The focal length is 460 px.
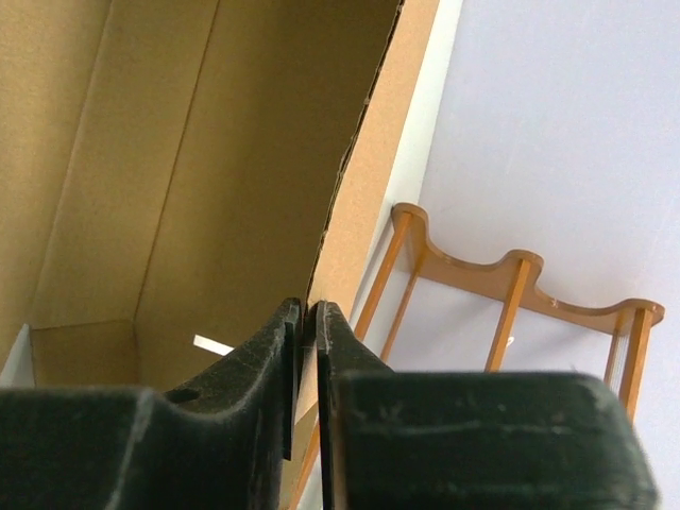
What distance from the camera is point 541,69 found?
0.557 meters

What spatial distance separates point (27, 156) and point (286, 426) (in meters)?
0.115

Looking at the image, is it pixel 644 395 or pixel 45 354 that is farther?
pixel 644 395

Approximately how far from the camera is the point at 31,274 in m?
0.154

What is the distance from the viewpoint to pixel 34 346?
0.162 m

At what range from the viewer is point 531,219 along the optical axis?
23.92 inches

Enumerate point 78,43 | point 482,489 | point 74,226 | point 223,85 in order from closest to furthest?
1. point 482,489
2. point 78,43
3. point 74,226
4. point 223,85

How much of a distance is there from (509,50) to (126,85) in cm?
52.4

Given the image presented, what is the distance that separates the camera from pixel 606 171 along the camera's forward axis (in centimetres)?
55.9

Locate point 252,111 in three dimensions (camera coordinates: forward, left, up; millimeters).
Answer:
(199, 38, 63)

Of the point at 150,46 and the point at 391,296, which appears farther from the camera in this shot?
the point at 391,296

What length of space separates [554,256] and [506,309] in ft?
0.507

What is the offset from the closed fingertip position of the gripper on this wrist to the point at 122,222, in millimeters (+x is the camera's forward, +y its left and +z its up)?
(34, 78, 31)

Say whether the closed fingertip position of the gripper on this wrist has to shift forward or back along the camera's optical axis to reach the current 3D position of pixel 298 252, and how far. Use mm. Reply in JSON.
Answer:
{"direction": "forward", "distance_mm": 41}

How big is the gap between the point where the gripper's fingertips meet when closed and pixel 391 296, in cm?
47.8

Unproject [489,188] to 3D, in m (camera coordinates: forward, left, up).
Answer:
(0.619, -0.198, 0.089)

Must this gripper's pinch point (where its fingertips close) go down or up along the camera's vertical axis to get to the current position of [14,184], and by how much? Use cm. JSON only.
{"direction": "up", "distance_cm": 4.0}

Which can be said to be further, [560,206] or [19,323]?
[560,206]

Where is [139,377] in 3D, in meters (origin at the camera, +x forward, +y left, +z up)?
(0.204, 0.090, -0.055)

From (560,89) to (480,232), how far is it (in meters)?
0.200

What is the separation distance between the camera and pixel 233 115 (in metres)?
0.199

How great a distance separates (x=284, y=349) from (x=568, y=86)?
57.3 cm

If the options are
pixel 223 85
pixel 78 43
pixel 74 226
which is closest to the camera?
pixel 78 43

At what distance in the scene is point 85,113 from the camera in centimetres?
15.5

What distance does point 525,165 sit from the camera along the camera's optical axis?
593 mm

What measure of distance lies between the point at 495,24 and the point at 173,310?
0.541 m

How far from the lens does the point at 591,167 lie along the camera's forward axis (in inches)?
22.21
